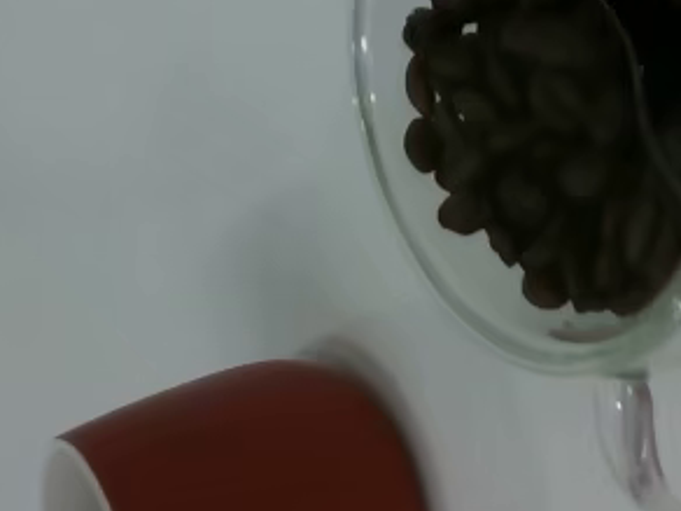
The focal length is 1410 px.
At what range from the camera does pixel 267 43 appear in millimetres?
417

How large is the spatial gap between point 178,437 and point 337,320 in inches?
2.69

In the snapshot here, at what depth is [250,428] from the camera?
1.210ft

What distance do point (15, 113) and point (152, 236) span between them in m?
0.148

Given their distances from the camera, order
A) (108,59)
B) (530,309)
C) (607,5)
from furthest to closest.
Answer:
(108,59) > (530,309) > (607,5)

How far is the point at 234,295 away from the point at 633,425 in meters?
0.189

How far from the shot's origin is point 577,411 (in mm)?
323

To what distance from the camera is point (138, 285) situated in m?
0.540

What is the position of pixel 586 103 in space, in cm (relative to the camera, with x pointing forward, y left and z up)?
(19.0, -3.3, 2.0)

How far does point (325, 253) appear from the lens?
0.409 m

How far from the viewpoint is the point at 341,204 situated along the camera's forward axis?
0.396 metres

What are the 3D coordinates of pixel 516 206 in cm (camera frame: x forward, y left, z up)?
(19.8, -2.4, 0.7)

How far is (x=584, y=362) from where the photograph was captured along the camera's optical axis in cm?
20.3

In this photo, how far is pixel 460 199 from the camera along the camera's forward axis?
0.663 ft

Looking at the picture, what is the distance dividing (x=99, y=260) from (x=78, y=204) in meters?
0.028

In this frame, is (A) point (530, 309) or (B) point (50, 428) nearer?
(A) point (530, 309)

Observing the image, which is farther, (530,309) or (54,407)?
(54,407)

